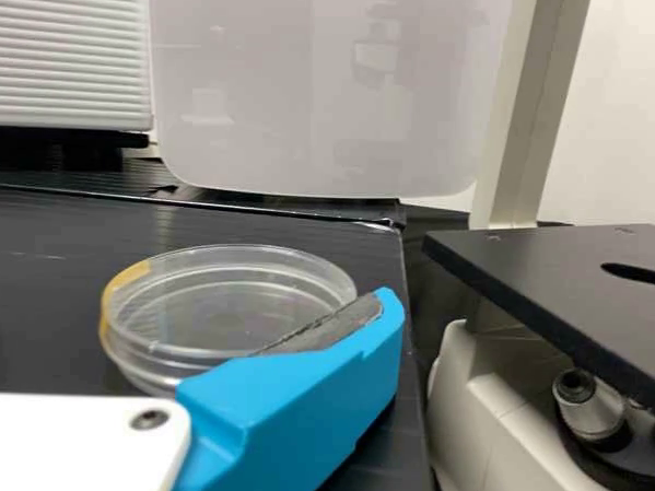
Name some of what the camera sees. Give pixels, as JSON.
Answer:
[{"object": "dish", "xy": [229, 310]}]

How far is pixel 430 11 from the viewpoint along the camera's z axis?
35.1 centimetres

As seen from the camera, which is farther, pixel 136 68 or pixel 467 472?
pixel 136 68

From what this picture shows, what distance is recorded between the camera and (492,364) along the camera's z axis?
0.855 ft

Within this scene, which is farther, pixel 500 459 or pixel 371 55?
pixel 371 55

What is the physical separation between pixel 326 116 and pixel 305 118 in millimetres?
16

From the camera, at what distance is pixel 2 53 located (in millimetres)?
390

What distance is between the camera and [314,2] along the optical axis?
0.341m

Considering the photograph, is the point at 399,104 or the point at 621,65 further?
the point at 621,65

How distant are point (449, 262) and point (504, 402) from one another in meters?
0.077

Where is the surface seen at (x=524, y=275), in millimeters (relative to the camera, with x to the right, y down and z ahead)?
(88, 13, 213)

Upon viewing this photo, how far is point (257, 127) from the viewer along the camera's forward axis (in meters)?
0.371

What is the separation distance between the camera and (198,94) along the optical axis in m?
0.355

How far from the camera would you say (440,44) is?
1.180 feet

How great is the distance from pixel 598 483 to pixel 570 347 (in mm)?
75

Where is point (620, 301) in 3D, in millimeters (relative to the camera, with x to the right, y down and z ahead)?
(119, 23, 194)

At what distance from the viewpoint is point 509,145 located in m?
0.280

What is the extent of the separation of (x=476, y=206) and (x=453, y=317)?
0.074m
